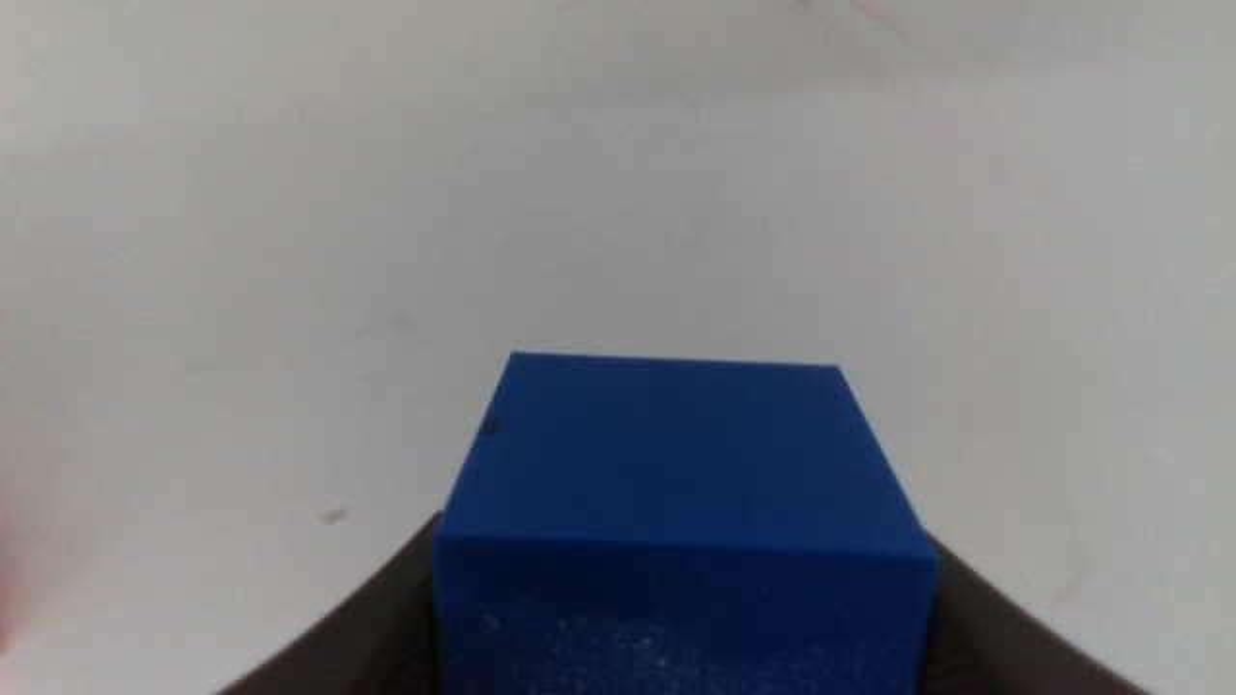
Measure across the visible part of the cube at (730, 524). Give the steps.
True size ≈ 5.3 cm
Endpoints: (439, 524), (920, 524)
Size in the image = 920 − 439 = 481 px
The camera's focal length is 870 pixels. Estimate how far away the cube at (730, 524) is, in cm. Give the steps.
Distance from the camera = focal length × true size ÷ size in the image = 870 × 5.3 ÷ 481 = 9.6 cm
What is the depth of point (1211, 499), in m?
0.24
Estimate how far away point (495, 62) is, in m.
0.22
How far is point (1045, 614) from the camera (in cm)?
24.9
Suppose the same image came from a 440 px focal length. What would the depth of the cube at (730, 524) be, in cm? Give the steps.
Distance from the camera = focal length × true size ÷ size in the image = 440 × 5.3 ÷ 481 = 4.8 cm
